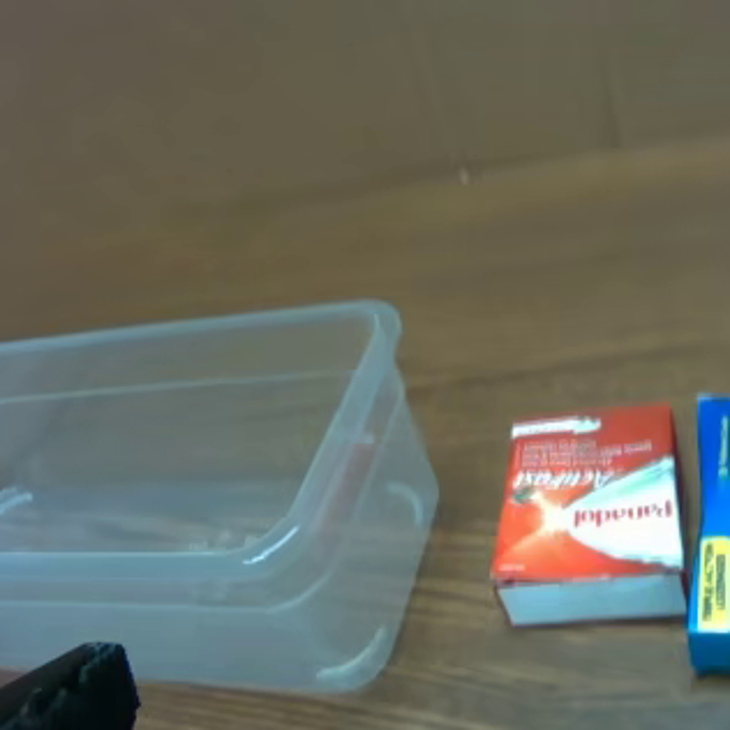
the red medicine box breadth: 6.7 cm.
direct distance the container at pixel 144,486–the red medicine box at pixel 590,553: 27.7 cm.
